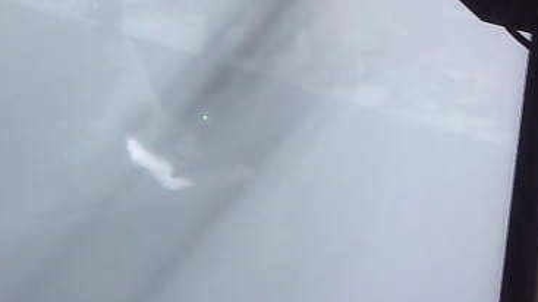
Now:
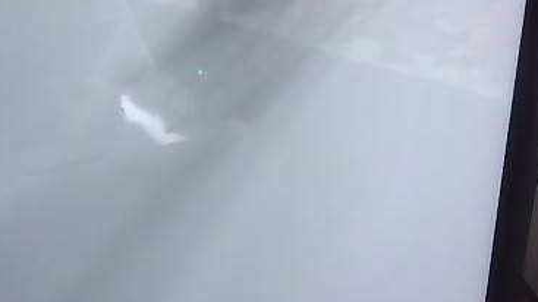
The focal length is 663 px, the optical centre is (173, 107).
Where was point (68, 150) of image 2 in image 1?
[74, 193]
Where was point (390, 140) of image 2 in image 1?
[396, 186]
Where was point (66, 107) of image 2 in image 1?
[73, 151]
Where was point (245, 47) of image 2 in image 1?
[251, 93]
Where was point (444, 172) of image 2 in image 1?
[451, 219]
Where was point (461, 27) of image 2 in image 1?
[464, 74]
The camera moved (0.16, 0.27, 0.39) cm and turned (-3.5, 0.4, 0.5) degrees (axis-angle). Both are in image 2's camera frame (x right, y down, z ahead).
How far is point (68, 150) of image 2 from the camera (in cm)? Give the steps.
In image 1: (74, 193)
Lens distortion: small
Without the rotation = (74, 193) rotated by (3.5, -0.4, -0.5) degrees = (70, 153)
Parallax in y = 153 − 150 = 3 px, too small to triangulate
Estimated depth ≈ 48.2 cm
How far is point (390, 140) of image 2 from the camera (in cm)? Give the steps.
In image 1: (396, 186)
Lens distortion: small
Without the rotation = (396, 186) rotated by (3.5, -0.4, -0.5) degrees = (390, 143)
Parallax in y = 143 − 140 = 3 px, too small to triangulate
Estimated depth ≈ 63.5 cm
